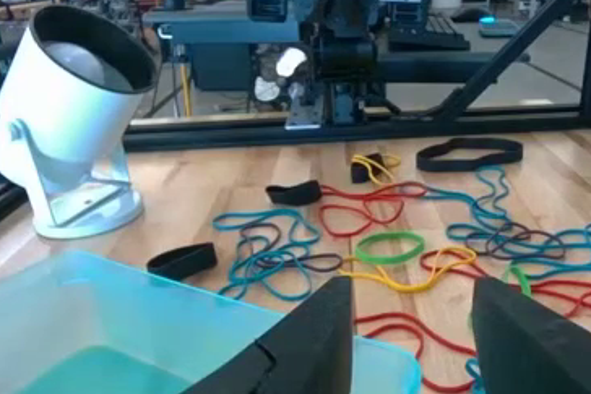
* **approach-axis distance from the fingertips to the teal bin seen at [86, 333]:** 23 cm
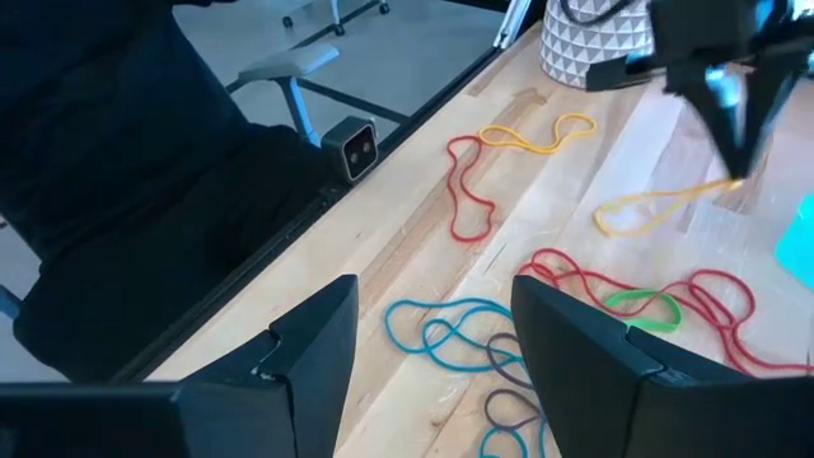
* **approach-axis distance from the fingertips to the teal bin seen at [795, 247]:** 19 cm
